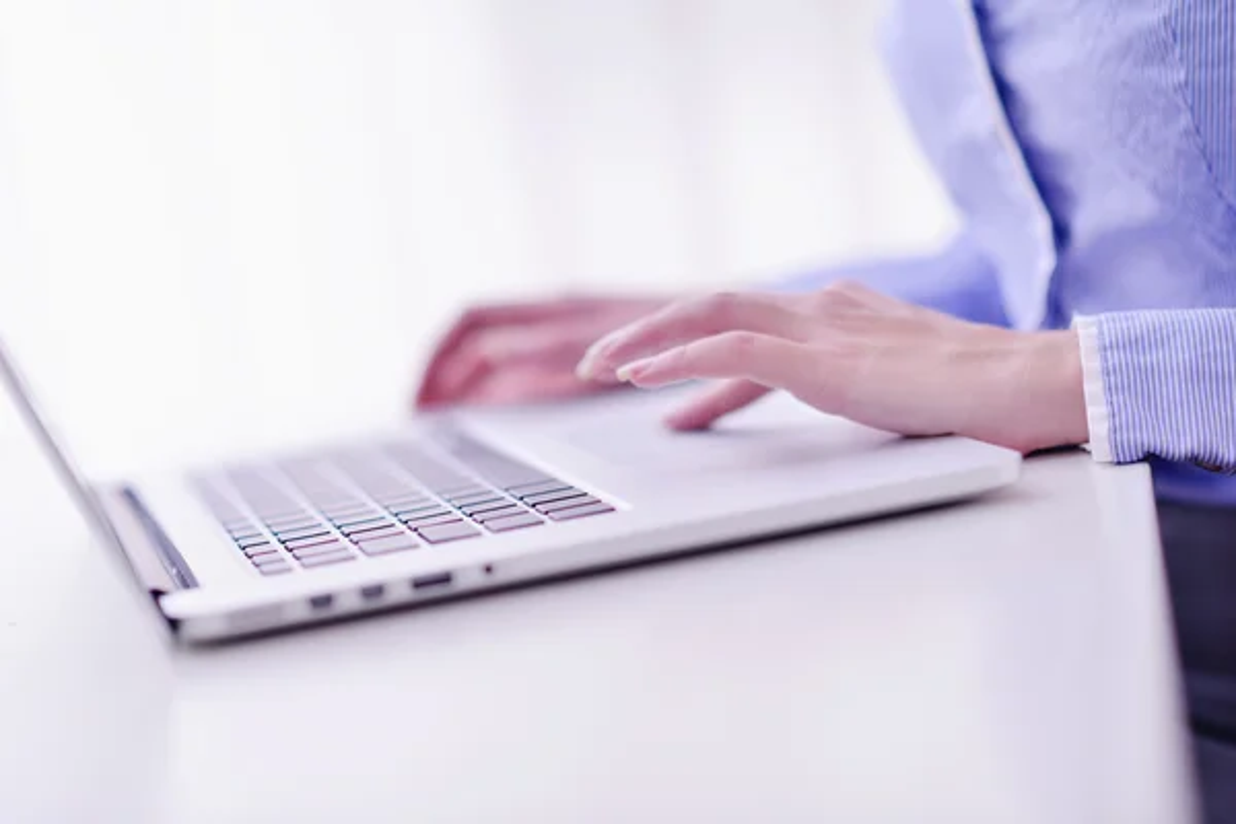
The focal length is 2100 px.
* **the laptop trackpad z-depth:** 686 mm
* **the laptop keyboard distance from viewpoint:** 645 mm
* **how much farther the spot at x=555, y=322 is than the spot at x=1197, y=56:** 266 mm
* **lens-to-spot at x=1134, y=355 distance:** 630 mm
